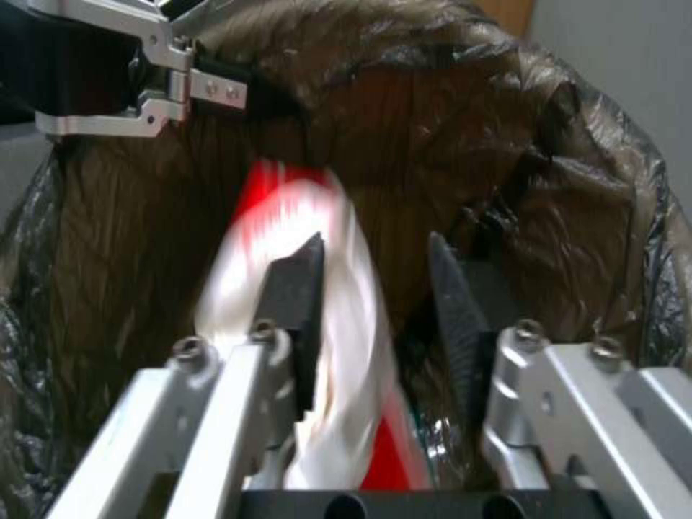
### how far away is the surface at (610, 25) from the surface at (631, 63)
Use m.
roughly 0.067m

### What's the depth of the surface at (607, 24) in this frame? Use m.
roughly 0.649m

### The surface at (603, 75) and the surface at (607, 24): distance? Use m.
roughly 0.068m

